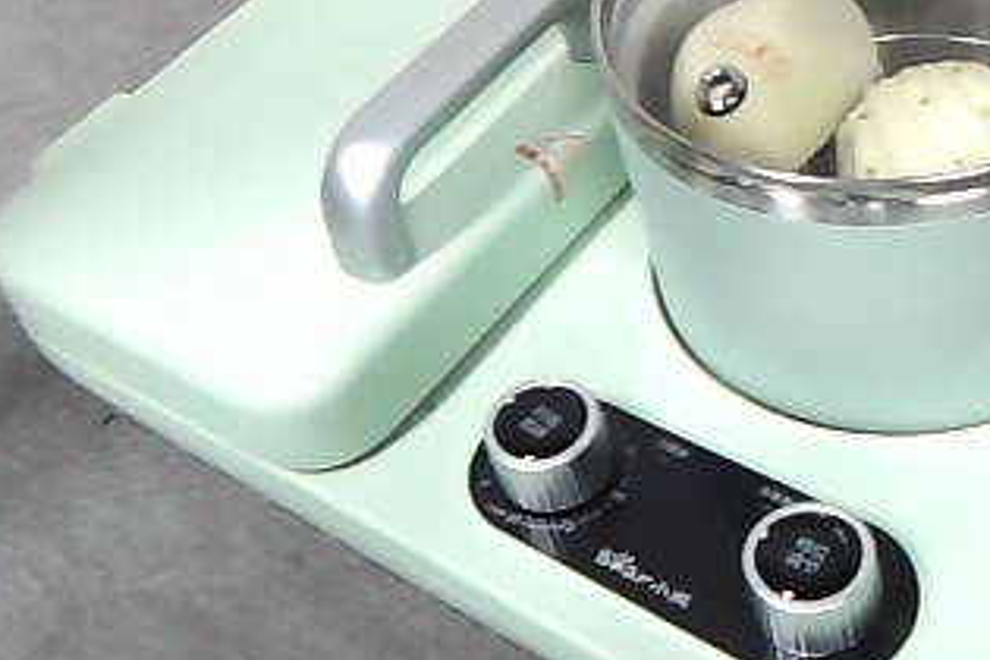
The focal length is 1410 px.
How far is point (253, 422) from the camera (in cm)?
39.4
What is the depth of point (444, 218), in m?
0.41
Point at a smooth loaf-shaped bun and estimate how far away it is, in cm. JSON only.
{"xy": [774, 67], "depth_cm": 37.2}
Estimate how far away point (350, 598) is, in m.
0.44
